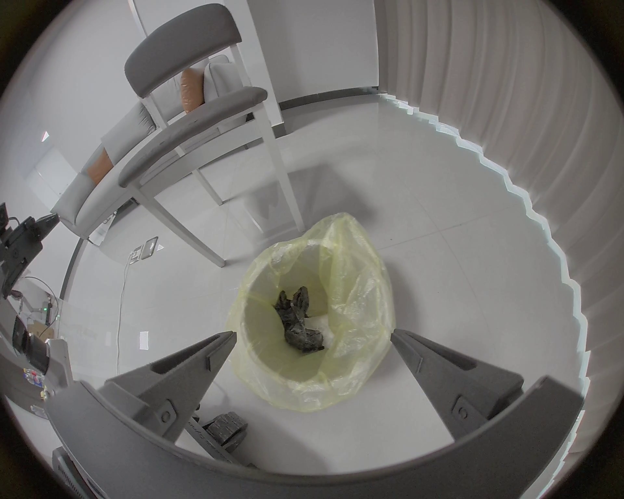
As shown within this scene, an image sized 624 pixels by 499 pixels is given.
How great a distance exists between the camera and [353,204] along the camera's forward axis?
0.624 meters

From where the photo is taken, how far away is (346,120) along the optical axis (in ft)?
3.499

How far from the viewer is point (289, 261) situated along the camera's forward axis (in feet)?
0.938

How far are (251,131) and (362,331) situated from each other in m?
0.405

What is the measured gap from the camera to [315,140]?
3.099 ft

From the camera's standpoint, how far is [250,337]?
228 millimetres

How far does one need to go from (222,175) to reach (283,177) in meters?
0.776

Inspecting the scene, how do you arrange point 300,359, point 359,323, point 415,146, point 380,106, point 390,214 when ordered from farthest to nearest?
1. point 380,106
2. point 415,146
3. point 390,214
4. point 300,359
5. point 359,323

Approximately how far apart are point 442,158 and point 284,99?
1552 millimetres

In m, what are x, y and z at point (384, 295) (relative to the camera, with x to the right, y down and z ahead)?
(0.100, 0.063, 0.217)

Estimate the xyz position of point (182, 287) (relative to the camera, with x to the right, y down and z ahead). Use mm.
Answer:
(-534, 154, 586)

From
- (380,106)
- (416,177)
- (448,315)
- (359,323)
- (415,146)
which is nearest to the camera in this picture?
(359,323)

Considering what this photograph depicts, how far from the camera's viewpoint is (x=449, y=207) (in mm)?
539

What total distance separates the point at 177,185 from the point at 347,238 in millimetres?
1456

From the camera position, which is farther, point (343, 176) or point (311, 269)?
point (343, 176)

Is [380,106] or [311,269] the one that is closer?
[311,269]

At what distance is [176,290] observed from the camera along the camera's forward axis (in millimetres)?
583

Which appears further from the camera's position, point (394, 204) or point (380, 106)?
point (380, 106)

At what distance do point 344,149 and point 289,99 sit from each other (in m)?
1.182

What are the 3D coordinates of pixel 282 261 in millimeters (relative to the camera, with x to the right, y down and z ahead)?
(-49, 20, 282)

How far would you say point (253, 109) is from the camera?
0.818 ft

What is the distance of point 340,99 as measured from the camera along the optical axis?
140.0cm

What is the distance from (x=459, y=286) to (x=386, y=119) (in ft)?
4.098
